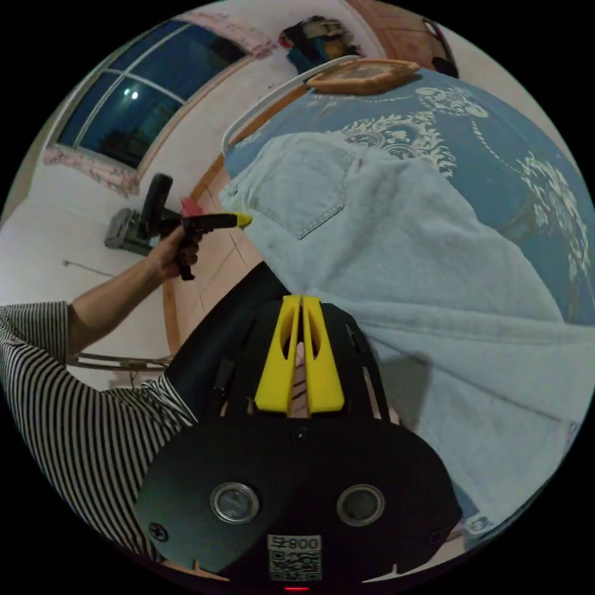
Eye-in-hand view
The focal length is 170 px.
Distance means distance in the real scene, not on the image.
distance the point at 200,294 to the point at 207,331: 2.02 metres
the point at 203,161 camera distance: 2.34 metres
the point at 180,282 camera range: 2.51 metres
